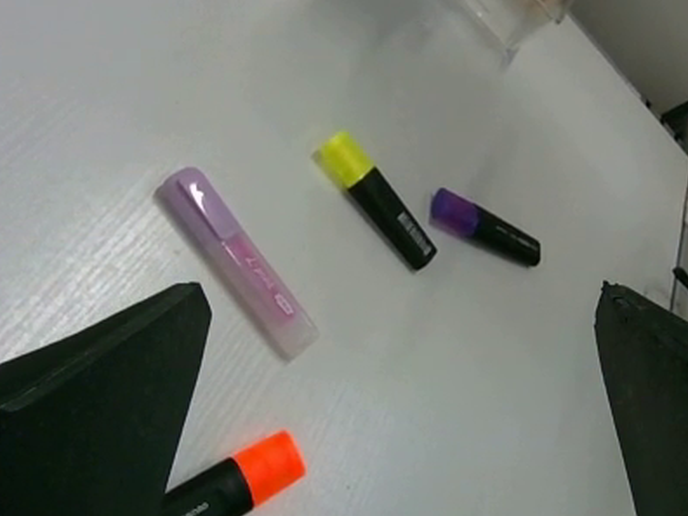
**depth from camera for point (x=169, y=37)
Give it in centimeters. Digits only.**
41

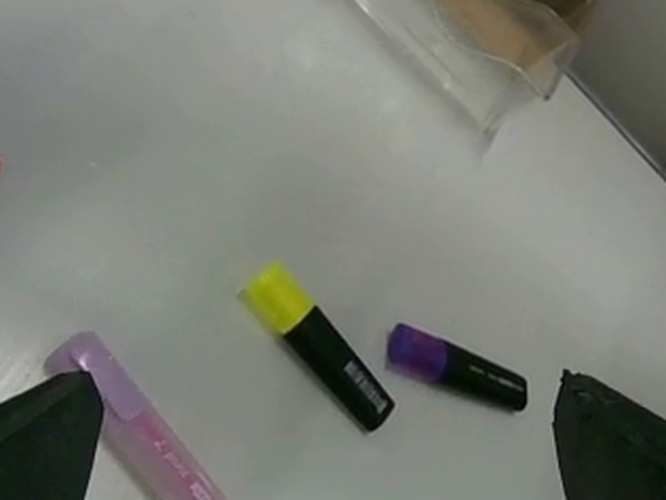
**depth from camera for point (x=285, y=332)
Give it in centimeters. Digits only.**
44

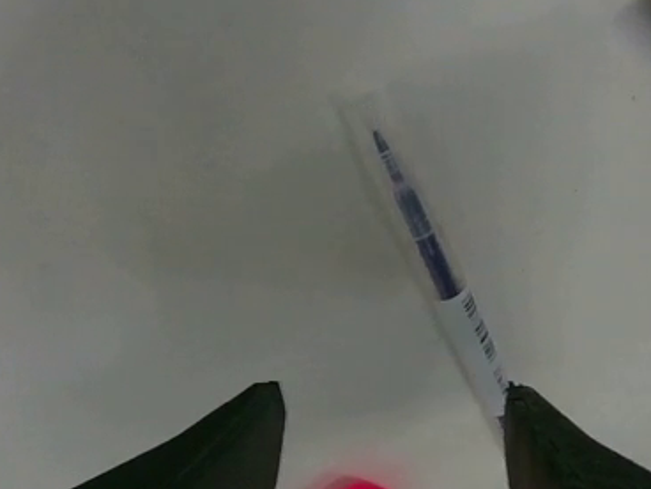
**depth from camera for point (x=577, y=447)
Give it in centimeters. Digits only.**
10

